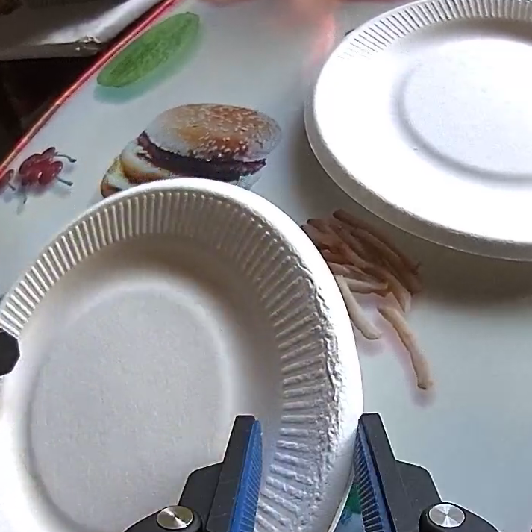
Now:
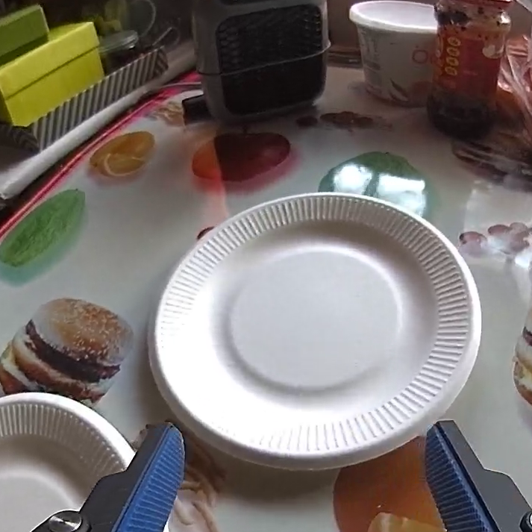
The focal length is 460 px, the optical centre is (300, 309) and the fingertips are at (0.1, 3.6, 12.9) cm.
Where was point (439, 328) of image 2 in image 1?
out of view
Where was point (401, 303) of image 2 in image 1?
out of view
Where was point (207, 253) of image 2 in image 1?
[366, 41]
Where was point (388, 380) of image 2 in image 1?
out of view
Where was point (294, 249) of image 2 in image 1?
[467, 41]
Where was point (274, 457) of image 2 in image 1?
[490, 240]
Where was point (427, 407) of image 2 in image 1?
out of view
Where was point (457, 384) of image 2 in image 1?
out of view
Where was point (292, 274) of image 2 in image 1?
[469, 64]
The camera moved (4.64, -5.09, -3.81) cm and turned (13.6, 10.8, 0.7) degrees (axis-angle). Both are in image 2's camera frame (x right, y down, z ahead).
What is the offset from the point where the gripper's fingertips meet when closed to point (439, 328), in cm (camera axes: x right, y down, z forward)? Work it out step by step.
In image 1: out of view, so can't triangulate
Estimated depth ≈ 22.6 cm
Right of the camera ≈ 7.1 cm
Down from the camera ≈ 1.0 cm
From the fingertips = (right, down, depth) - fingertips = (7.1, 1.0, 22.6) - (0.1, 3.6, 12.9) = (7.0, -2.6, 9.7) cm
Between the fingers? no
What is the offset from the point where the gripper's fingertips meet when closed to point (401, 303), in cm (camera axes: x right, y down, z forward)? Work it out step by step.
In image 1: out of view, so can't triangulate
Estimated depth ≈ 24.5 cm
Right of the camera = (x - centre x) * depth / focal length = (401 - 300) * 24.5 / 460 = 5.4 cm
Down from the camera = (y - centre y) * depth / focal length = (303 - 309) * 24.5 / 460 = -0.3 cm
From the fingertips = (right, down, depth) - fingertips = (5.4, -0.3, 24.5) - (0.1, 3.6, 12.9) = (5.3, -3.9, 11.6) cm
Between the fingers? no
